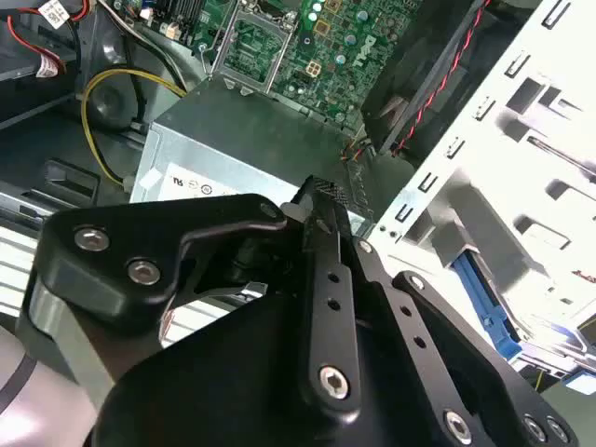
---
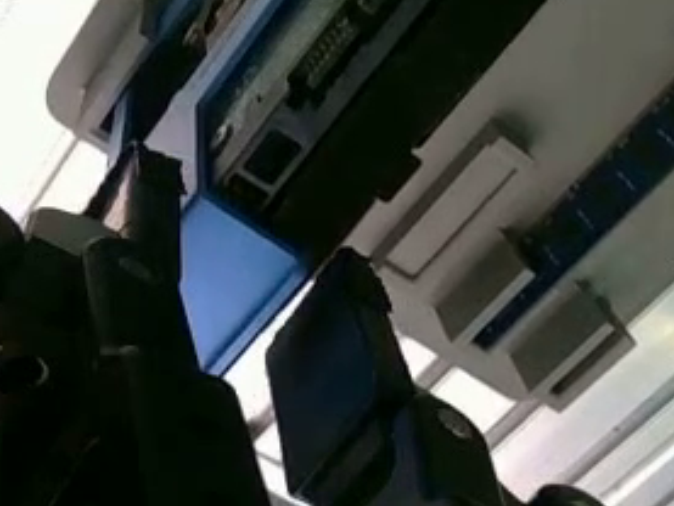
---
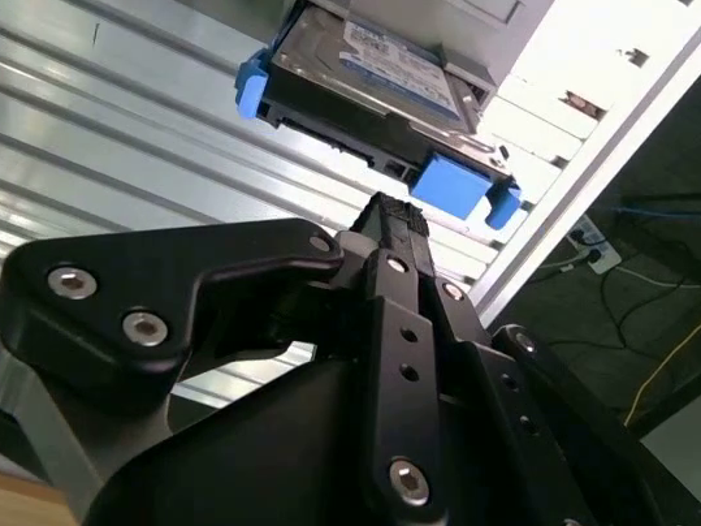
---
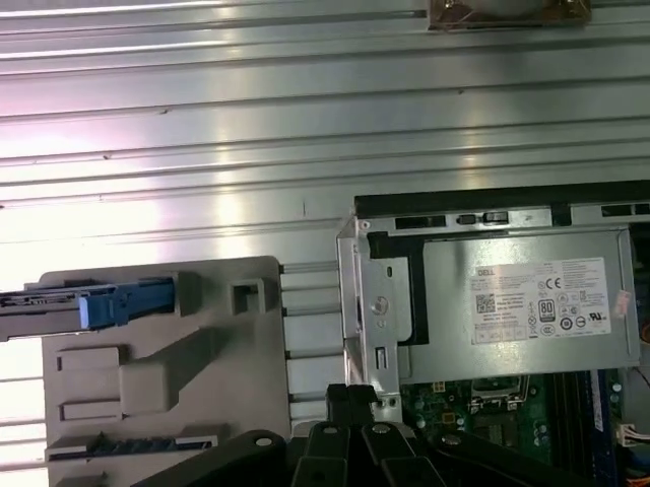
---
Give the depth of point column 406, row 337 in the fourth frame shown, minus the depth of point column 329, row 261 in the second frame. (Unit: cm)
4.7 cm
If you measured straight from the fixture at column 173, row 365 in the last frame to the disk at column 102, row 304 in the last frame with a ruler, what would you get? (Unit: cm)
~5.5 cm
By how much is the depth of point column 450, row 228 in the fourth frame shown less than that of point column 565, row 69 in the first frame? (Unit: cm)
10.9 cm
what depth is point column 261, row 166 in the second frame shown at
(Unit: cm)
~14.6 cm
